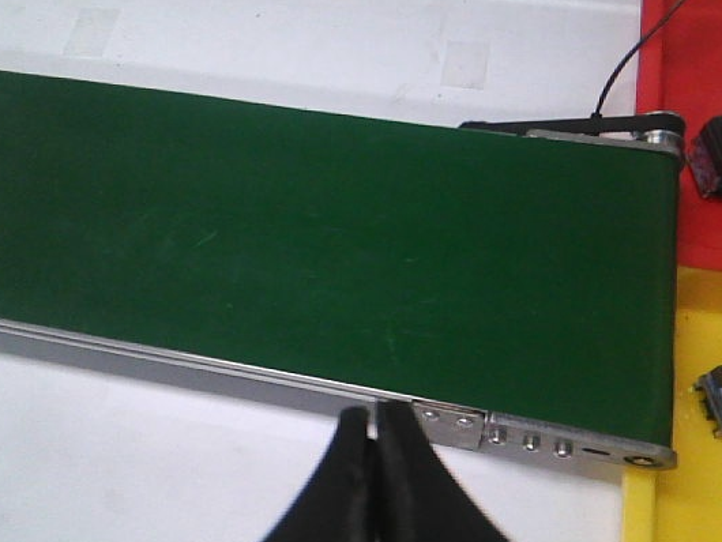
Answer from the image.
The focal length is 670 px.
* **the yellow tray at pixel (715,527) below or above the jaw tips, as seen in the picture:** Below.
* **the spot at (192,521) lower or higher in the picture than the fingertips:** Lower.
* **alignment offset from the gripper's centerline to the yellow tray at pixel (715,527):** Right: 16.4 centimeters and down: 16.0 centimeters.
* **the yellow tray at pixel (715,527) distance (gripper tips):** 28.4 centimeters.
